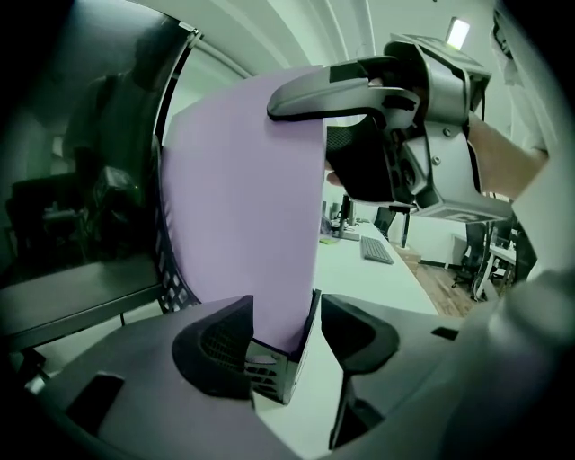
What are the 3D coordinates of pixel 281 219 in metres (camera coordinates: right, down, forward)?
(-0.006, -0.008, 0.109)

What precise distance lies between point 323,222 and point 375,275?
57.5 cm

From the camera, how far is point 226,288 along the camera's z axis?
0.126 m

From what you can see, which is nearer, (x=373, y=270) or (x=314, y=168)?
(x=314, y=168)

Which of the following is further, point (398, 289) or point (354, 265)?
point (354, 265)

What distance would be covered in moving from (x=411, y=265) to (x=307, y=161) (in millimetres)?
2465

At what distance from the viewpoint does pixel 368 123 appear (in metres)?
0.099

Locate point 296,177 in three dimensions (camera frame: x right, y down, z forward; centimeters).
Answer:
(0.5, -3.7, 9.3)

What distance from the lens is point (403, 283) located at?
35.0cm

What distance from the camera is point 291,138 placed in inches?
3.57

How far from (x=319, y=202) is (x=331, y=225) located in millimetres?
959

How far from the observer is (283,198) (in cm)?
9.6

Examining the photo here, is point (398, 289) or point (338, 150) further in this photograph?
point (398, 289)

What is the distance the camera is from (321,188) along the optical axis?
3.56 inches

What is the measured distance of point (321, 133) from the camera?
3.34 inches

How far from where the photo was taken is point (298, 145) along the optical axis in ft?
0.295

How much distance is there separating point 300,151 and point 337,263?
1.613ft
